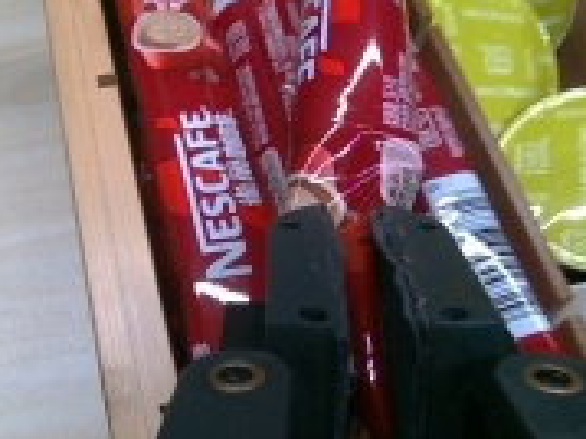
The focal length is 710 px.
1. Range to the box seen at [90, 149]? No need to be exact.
14 centimeters
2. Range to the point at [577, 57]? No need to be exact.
21 centimeters
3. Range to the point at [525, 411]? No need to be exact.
7 centimeters
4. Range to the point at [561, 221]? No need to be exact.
17 centimeters
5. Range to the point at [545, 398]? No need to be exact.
7 centimeters
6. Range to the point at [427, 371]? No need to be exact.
8 centimeters
